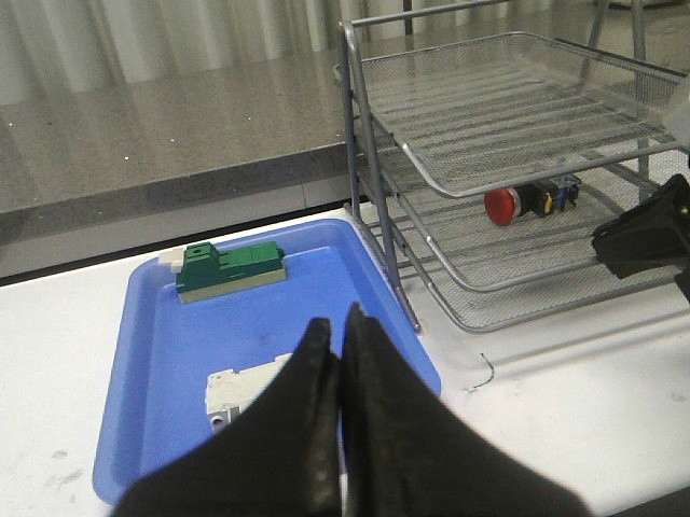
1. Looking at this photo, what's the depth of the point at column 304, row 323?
~53 centimeters
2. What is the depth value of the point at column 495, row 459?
~6 centimeters
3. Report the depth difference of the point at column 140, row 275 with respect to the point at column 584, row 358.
~15 centimeters
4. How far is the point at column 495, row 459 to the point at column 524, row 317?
~40 centimeters
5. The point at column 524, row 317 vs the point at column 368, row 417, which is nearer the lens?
The point at column 368, row 417
